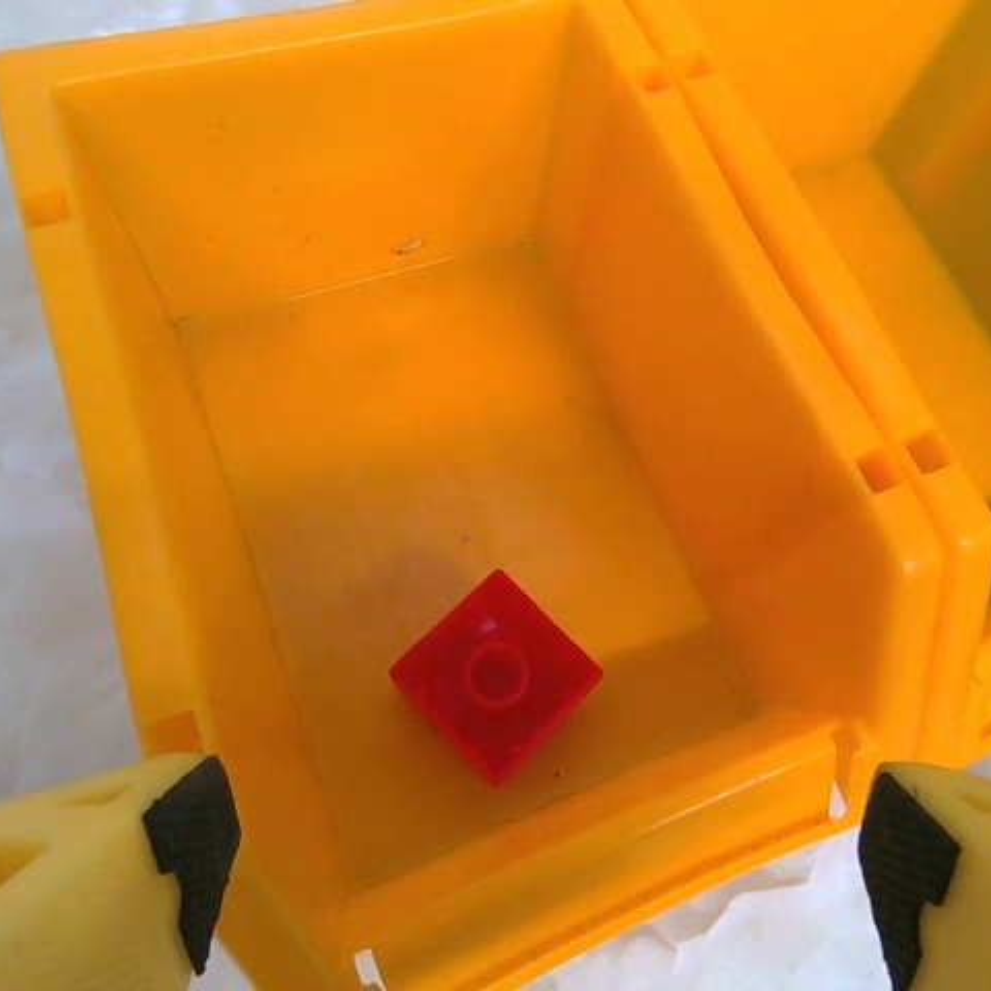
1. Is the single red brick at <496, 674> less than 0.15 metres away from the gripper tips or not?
Yes.
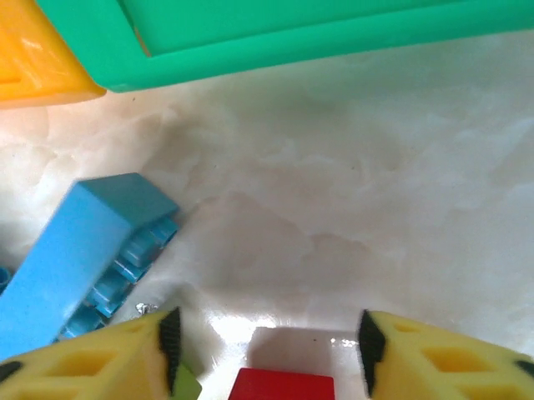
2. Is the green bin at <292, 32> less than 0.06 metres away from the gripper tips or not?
No.
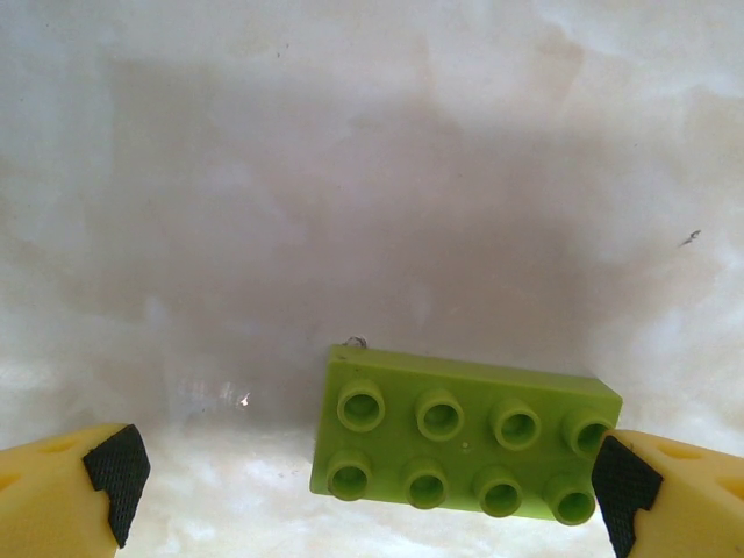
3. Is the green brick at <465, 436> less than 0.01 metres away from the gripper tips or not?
No.
